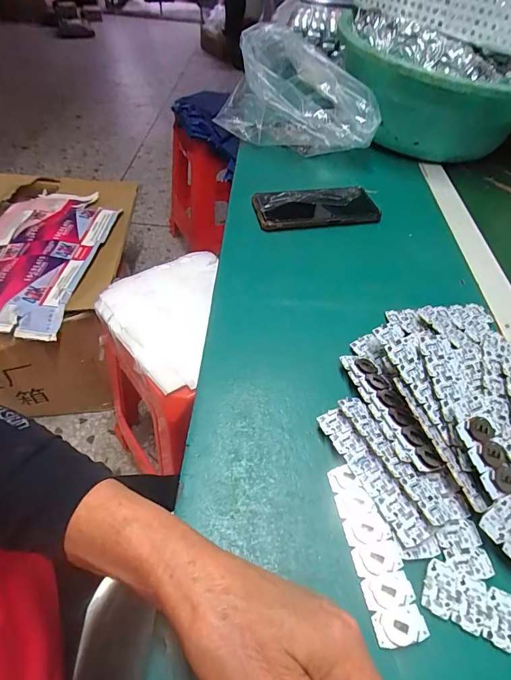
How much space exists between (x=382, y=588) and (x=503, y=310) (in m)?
0.319

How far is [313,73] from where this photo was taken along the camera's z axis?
62.2 centimetres

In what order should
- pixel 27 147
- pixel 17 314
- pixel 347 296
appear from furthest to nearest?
pixel 27 147 → pixel 17 314 → pixel 347 296

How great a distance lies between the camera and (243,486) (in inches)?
11.16

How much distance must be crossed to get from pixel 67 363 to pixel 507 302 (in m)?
0.943

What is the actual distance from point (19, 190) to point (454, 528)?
1.428 m

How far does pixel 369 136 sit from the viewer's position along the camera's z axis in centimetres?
58.4

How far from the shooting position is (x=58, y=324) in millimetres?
883

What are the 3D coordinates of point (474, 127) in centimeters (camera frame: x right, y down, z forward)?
(32.7, -31.8, 58.4)

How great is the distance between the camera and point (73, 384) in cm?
103.1

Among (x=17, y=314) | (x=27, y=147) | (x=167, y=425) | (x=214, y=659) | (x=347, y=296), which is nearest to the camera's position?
(x=214, y=659)

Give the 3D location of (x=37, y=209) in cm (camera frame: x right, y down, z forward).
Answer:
(-67.1, -40.3, 120.0)

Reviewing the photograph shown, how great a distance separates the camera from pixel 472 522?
0.270 m

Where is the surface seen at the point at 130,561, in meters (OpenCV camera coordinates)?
(-0.059, 0.105, 0.185)

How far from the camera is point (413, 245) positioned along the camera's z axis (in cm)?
48.8

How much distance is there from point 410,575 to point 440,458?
0.267 feet

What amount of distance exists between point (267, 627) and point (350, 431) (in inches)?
6.60

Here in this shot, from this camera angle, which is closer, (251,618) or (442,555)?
(251,618)

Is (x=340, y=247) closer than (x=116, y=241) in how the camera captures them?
Yes

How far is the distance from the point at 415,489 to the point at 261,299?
231mm

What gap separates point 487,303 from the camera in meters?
0.428

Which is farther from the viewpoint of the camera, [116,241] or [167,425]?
[116,241]

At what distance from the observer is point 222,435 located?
0.307 meters
